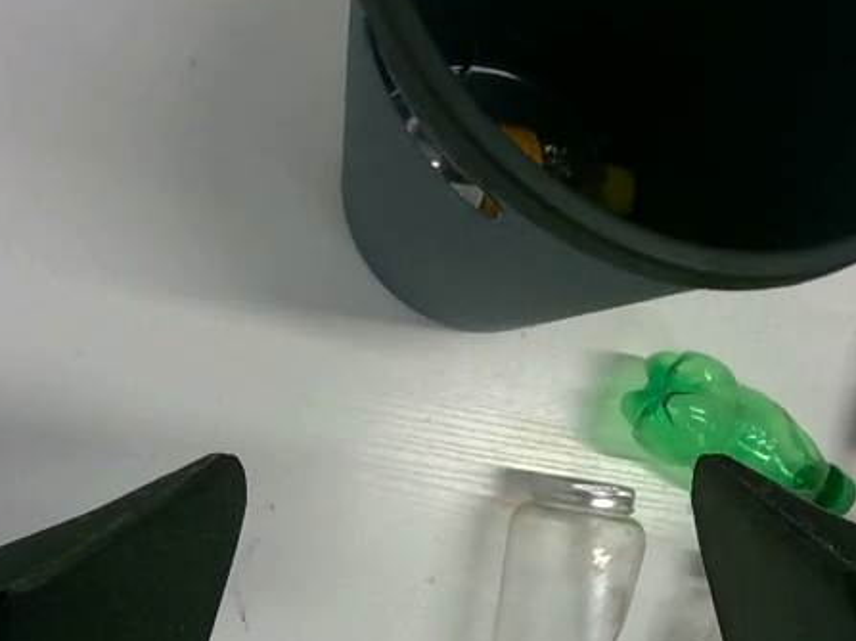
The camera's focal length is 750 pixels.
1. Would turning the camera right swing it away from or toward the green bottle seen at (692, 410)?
toward
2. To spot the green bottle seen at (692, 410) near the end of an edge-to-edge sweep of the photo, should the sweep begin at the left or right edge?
left
